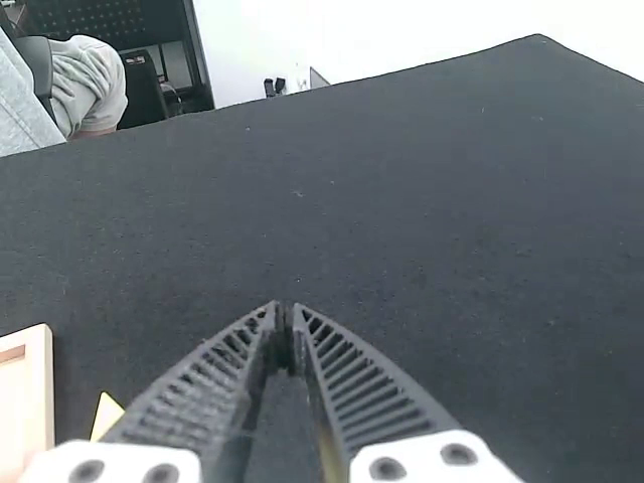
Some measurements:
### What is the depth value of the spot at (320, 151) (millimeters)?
329 millimeters

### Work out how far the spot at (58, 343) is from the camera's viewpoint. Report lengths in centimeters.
23.9 centimeters

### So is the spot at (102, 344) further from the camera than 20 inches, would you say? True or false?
False

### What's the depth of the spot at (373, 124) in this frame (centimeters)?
34.5 centimeters

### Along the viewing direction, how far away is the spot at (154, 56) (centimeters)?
102.7 centimeters

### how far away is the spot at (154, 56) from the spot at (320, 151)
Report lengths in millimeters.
857 millimeters

